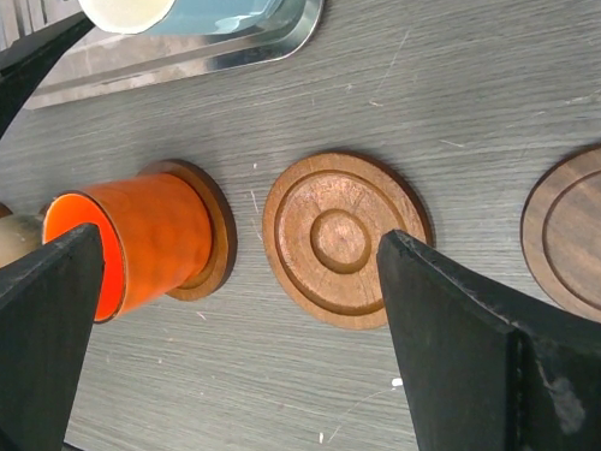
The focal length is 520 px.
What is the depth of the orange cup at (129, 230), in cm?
33.8
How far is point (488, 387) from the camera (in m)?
0.080
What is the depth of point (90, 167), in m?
0.463
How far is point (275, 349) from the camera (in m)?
0.372
